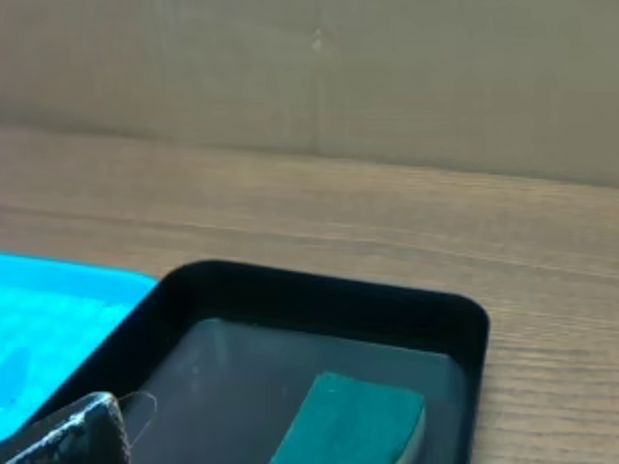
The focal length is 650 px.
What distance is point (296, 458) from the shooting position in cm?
28.6

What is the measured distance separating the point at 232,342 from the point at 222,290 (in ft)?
0.10

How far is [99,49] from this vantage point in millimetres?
670

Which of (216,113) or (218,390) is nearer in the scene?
(218,390)

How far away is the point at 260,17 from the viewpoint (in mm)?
604

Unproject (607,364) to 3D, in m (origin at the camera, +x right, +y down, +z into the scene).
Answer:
(0.177, 0.080, 0.369)

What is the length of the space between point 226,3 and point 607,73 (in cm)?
35.2

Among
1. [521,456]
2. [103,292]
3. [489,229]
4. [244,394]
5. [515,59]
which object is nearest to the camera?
[521,456]

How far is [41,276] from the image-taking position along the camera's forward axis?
465mm

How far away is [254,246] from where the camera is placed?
1.661ft

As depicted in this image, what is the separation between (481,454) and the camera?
320mm

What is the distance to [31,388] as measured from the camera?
1.246ft

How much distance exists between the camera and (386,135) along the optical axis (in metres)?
0.63

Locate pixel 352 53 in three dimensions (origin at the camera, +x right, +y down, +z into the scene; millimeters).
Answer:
(40, -165, 597)

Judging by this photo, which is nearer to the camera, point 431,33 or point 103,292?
point 103,292

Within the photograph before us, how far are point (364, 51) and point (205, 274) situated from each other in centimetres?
29.0

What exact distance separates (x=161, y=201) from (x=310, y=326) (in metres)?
0.23

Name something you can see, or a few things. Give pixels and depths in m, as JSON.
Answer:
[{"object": "sponge", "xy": [332, 460], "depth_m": 0.284}]
